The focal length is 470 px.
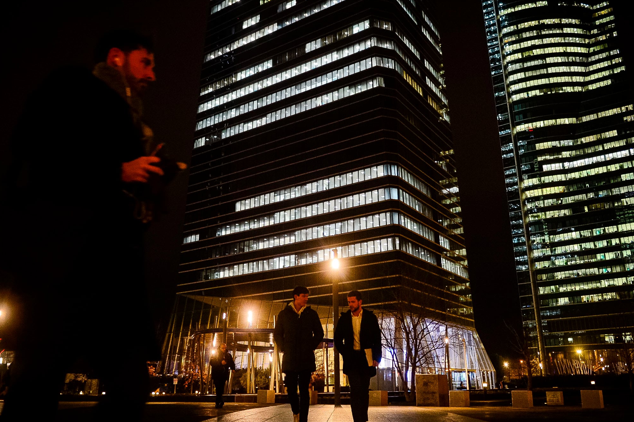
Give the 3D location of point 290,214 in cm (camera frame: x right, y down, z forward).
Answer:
(-396, 47, 7068)

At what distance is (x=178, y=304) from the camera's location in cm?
7163

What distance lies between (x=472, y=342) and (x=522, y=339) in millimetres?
7013

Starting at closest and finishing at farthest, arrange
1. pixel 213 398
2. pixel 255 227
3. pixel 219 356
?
pixel 219 356
pixel 213 398
pixel 255 227

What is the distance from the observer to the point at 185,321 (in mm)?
66958

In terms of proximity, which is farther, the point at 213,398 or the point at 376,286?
the point at 376,286

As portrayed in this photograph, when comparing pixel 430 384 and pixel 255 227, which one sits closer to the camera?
pixel 430 384

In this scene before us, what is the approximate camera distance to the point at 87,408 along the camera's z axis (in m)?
14.1

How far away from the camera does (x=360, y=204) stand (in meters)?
65.4

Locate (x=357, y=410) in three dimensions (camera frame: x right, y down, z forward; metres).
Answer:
(0.53, 2.60, 6.18)

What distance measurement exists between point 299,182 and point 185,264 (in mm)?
24085

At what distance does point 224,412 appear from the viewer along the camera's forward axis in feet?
38.9

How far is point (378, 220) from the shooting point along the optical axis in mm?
63208

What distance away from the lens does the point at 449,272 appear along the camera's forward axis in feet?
238

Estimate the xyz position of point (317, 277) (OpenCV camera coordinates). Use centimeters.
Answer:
(8, 899, 6409)

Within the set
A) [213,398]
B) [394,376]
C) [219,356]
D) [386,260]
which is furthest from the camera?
[386,260]

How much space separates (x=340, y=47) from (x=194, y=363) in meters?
55.3

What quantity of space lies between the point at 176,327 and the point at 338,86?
144 feet

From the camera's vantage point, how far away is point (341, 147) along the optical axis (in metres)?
70.2

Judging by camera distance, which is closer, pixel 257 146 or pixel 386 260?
pixel 386 260

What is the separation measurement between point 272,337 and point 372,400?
46.1 feet

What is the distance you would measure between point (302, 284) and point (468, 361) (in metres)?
25.6

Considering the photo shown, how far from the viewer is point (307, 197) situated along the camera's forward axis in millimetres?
70039
